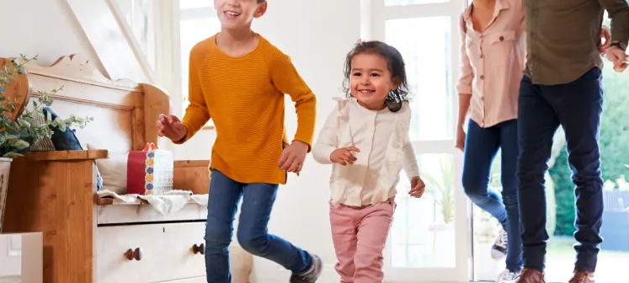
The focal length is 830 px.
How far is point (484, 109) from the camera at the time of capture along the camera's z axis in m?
3.15

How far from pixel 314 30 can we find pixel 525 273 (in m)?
1.77

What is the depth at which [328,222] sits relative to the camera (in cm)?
404

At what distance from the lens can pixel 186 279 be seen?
3.00 metres

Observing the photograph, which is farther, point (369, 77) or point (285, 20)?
point (285, 20)

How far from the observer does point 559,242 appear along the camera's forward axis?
14.1 feet

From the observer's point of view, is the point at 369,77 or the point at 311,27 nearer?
the point at 369,77

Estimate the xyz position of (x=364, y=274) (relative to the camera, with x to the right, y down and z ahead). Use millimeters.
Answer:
(134, 361, 2251)

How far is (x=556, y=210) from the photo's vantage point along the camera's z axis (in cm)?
430

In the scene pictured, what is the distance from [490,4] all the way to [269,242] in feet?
4.43

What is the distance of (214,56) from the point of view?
8.37ft

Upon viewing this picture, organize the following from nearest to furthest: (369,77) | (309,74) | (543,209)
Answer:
(369,77)
(543,209)
(309,74)

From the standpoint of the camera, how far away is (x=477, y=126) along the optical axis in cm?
319

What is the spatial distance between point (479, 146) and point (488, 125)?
0.33 ft

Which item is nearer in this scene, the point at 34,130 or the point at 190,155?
the point at 34,130

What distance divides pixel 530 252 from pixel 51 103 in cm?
174

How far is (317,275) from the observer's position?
276 centimetres

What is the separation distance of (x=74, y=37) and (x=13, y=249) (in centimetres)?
120

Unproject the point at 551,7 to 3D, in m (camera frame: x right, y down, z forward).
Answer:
(0.81, -0.46, 2.84)

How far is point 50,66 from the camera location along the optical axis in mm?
3023

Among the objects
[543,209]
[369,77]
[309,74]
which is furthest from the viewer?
[309,74]

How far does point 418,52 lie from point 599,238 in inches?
66.2

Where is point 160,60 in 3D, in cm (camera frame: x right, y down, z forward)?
(-85, -45, 450)
